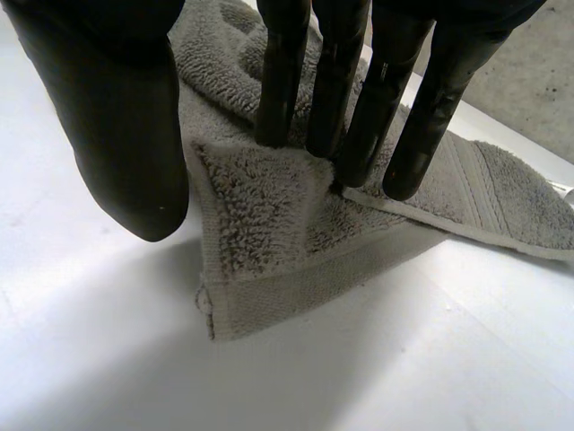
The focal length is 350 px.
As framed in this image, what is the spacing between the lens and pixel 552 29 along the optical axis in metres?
0.533

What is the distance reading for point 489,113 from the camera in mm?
613

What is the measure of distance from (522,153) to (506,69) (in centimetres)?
15.5

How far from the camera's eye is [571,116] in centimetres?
54.1

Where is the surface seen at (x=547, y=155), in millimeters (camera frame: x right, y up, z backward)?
(414, 89, -549)

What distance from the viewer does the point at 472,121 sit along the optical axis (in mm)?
569

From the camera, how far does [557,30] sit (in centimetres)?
52.9

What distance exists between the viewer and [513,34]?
0.567m

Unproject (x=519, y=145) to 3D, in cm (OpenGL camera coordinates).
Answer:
(37.2, 10.6, -55.2)

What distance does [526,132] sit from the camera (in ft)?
1.914

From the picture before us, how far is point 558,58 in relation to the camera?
535mm

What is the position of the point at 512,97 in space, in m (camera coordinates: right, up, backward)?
(0.383, 0.193, -0.586)

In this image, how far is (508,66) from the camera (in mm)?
581
